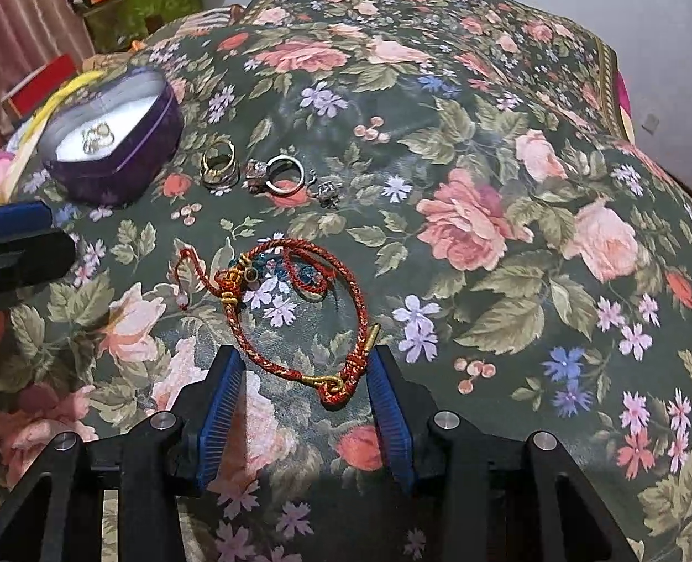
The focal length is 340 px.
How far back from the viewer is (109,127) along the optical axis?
0.518 ft

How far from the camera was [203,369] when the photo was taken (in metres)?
0.118

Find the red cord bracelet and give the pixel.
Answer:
(294, 316)

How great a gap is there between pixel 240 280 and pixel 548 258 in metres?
0.128

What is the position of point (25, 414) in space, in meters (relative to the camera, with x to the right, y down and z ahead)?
(-0.135, 0.061, 0.089)

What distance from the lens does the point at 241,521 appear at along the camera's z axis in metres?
0.087

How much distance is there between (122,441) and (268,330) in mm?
72

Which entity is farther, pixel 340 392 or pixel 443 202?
pixel 443 202

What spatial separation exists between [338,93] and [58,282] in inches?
7.30

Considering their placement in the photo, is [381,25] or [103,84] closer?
[103,84]

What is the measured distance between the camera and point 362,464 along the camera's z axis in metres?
0.099

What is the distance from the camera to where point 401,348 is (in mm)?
125

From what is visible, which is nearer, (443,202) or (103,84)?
(443,202)

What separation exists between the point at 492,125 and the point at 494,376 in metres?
0.140

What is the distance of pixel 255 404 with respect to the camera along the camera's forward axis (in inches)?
4.50

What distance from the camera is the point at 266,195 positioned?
169 millimetres

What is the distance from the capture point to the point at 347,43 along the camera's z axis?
21.8 centimetres

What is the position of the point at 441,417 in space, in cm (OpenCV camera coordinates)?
(2.5, 3.4, 8.0)
